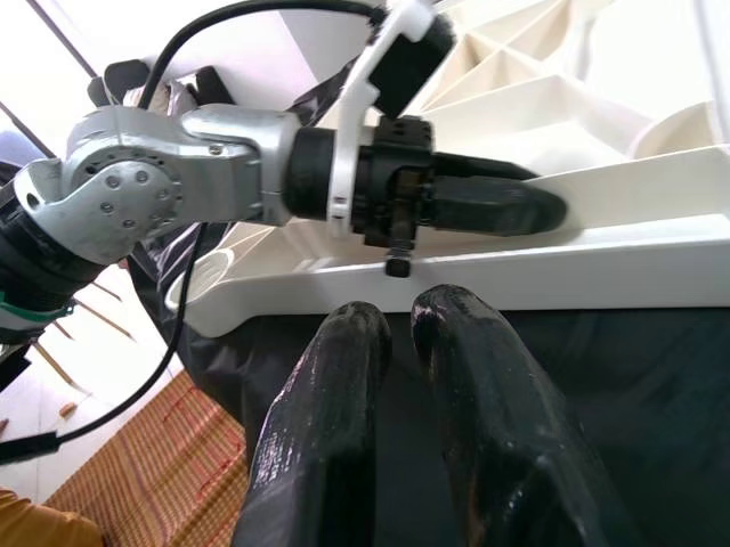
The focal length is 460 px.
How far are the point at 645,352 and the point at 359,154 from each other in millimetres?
135

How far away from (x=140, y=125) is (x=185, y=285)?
0.133m

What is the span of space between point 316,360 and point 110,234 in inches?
7.00

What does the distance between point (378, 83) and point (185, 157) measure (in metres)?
0.089

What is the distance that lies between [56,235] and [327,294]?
0.133 m

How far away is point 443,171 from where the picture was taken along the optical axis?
21.8 cm

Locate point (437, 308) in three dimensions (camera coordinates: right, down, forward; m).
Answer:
(0.013, 0.007, 0.084)

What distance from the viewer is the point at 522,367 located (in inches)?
2.57

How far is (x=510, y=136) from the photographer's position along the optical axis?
32.7 centimetres

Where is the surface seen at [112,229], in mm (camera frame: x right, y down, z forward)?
(-115, -19, 208)

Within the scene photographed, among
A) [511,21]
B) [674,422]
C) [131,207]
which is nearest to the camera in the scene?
[674,422]

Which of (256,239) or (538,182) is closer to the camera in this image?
(538,182)

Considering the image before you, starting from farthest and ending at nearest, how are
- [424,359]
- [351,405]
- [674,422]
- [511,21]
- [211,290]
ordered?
[511,21]
[211,290]
[674,422]
[424,359]
[351,405]

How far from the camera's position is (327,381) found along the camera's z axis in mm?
67

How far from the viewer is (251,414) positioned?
10.01 inches

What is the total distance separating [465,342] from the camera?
0.233ft

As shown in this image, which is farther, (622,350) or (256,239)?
(256,239)

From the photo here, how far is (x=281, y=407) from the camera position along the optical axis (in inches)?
2.60

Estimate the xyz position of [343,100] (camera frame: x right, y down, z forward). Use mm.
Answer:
(-9, -71, 191)

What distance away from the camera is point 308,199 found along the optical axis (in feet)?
0.701

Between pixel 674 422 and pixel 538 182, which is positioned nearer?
pixel 674 422

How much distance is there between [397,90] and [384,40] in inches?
0.82

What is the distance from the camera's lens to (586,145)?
271 mm
